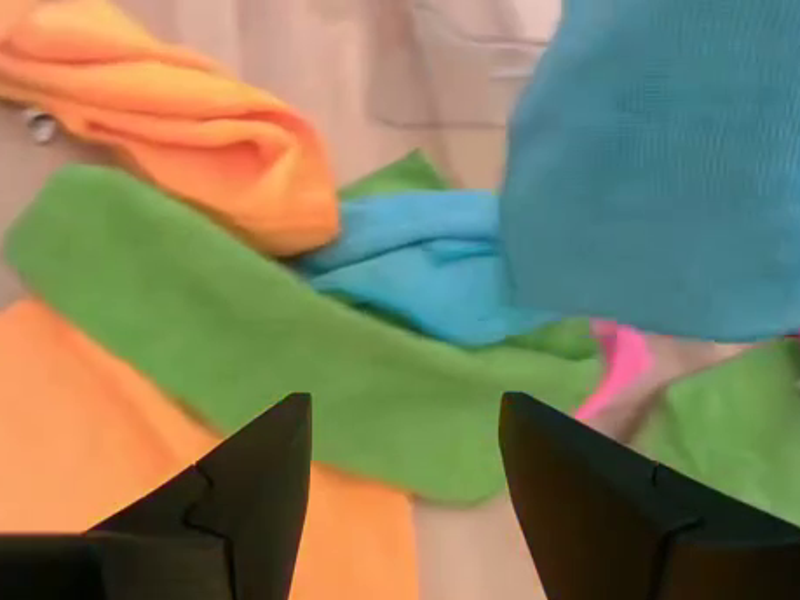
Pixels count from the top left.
Report the horizontal and vertical correction that brings the gripper in line with the small microfiber towel at <61, 54>.
A. 203 millimetres to the right, 87 millimetres up B. 203 millimetres to the right, 87 millimetres down C. 203 millimetres to the left, 87 millimetres down D. 203 millimetres to the left, 87 millimetres up
D
left/right + up/down from the gripper's centerline to the green towel at <743, 433>
A. 219 millimetres to the right, 127 millimetres down B. 219 millimetres to the left, 127 millimetres up C. 219 millimetres to the left, 127 millimetres down D. 219 millimetres to the right, 127 millimetres up
A
What's the remaining forward stroke to the green towel at <743, 433>?
A. 278 millimetres B. 398 millimetres C. 195 millimetres
C
